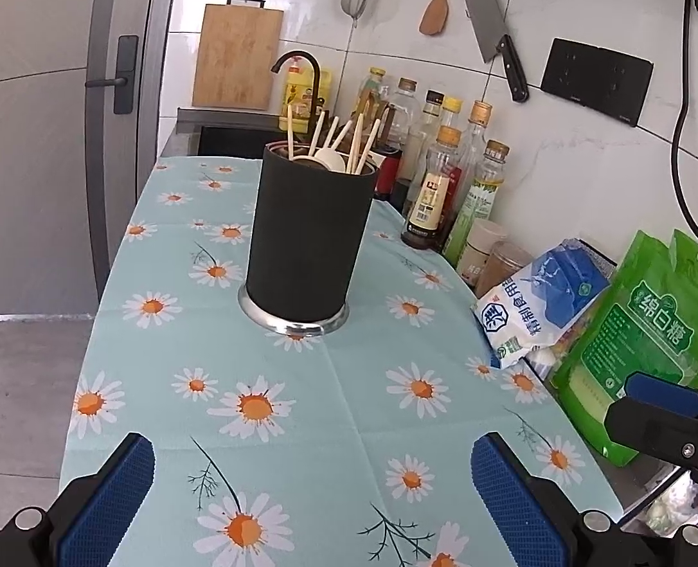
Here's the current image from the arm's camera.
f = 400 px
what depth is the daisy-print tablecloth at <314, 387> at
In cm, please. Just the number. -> 33.3
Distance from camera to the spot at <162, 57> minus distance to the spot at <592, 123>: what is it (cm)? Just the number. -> 63.5
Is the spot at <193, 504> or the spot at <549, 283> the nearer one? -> spot at <193, 504>
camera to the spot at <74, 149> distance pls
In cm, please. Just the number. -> 110.9
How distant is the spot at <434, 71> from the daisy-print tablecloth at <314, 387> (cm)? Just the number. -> 71.9
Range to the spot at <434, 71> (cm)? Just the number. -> 74.9
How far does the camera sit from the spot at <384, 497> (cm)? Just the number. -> 25.5
